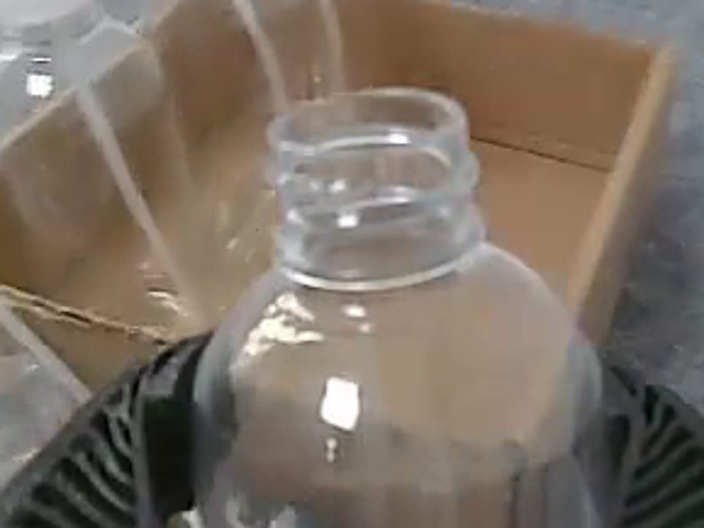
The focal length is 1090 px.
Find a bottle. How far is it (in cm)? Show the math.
Pixel: (403, 461)
Endpoints: (198, 412), (598, 412)
Size in the image = 598 - 198 = 400 px
Real size ≈ 4.1 cm
Distance from the camera = focal length · real size / size in the image = 1090 · 4.1 / 400 = 11.2 cm
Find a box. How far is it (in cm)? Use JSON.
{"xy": [566, 103], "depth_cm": 34.9}
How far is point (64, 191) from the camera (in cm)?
25.4
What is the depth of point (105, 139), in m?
0.24
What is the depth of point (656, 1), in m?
0.45
